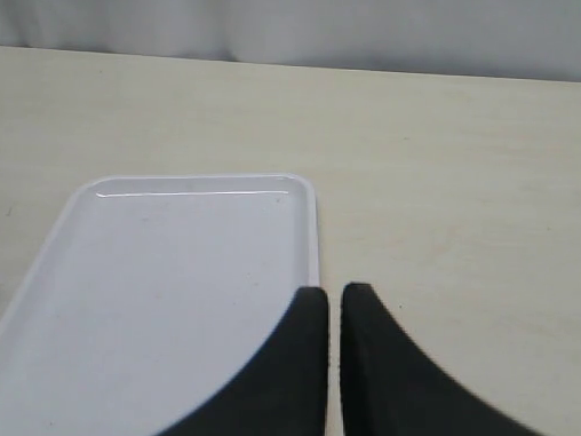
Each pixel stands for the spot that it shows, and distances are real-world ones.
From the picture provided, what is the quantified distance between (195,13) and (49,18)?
0.666ft

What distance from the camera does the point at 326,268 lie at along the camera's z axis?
0.410 meters

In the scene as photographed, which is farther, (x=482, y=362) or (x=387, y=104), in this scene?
(x=387, y=104)

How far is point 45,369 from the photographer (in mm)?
349

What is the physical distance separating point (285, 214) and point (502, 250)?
0.171 m

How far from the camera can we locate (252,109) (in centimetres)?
62.2

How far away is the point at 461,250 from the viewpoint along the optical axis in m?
0.421

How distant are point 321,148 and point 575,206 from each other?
0.758 ft

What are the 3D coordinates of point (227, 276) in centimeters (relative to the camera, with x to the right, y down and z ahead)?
(-4.5, 4.1, 40.7)

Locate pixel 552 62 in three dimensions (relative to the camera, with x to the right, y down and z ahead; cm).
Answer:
(31.8, -18.8, 66.8)

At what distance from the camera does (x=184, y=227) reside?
1.488 ft

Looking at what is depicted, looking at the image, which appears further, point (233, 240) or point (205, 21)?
point (205, 21)

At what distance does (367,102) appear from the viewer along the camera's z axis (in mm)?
630

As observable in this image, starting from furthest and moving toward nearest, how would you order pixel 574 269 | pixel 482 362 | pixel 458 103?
1. pixel 458 103
2. pixel 574 269
3. pixel 482 362

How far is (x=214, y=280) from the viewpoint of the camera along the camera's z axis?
15.90 inches

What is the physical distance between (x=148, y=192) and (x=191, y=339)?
174 millimetres

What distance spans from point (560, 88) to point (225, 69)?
407 mm

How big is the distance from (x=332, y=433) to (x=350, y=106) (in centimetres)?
39.3

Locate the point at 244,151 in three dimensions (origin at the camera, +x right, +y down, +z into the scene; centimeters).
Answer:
(-4.5, -6.5, 54.8)

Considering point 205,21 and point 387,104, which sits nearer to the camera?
point 387,104

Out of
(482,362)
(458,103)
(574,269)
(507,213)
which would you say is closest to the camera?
(482,362)

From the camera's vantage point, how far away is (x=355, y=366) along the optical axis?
0.298ft

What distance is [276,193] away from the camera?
48.6cm
